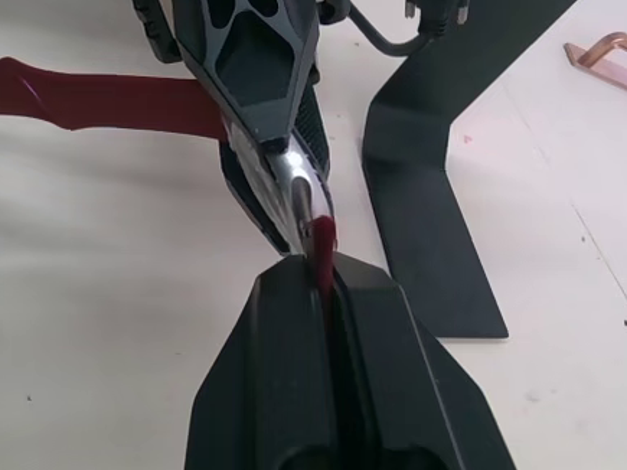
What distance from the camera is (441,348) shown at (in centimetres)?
7.4

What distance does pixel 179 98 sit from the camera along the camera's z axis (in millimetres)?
121

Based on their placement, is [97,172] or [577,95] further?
[577,95]

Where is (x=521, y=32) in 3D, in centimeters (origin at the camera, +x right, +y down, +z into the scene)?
(8.9, -8.7, 25.0)

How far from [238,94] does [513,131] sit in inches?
12.26

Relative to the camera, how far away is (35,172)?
0.641ft

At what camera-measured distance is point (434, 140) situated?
30.6 centimetres

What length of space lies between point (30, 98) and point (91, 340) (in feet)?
0.26

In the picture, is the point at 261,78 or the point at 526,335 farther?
the point at 526,335

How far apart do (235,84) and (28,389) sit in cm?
11.5

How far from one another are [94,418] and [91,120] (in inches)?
3.53

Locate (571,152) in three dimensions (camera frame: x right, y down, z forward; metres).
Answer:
(0.175, -0.057, 0.402)

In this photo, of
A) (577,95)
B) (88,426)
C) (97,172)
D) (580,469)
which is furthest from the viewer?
(577,95)

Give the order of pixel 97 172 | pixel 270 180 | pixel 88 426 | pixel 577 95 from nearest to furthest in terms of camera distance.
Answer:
pixel 270 180 < pixel 88 426 < pixel 97 172 < pixel 577 95

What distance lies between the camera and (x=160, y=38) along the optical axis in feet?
0.52

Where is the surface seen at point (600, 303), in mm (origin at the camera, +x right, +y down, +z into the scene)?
(155, 37, 325)

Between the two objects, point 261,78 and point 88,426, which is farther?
point 88,426

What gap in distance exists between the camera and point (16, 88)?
0.13 metres

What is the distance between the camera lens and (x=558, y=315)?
30.3cm

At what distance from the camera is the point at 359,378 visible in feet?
0.21

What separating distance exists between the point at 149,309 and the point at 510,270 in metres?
0.19

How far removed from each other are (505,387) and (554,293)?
0.08 m

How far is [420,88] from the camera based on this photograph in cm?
27.7
